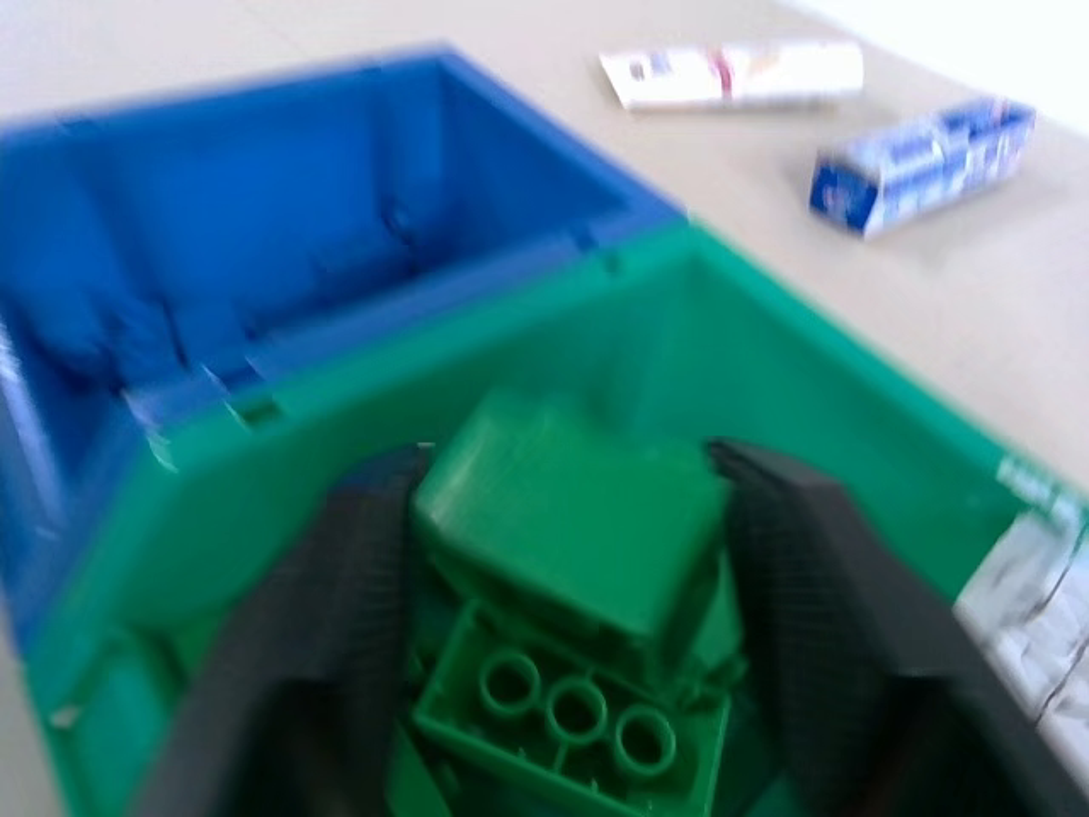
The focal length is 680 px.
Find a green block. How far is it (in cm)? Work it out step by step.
Position in the image: (535, 715)
Edge pixels: (433, 676), (716, 780)
Apparent size = sqrt((716 - 433)^2 + (780 - 676)^2) = 302 px
True size ≈ 5.9 cm
Depth = focal length * true size / apparent size = 680 * 5.9 / 302 = 13.3 cm
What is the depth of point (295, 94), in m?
0.210
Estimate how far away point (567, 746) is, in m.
0.125
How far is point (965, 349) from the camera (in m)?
0.278
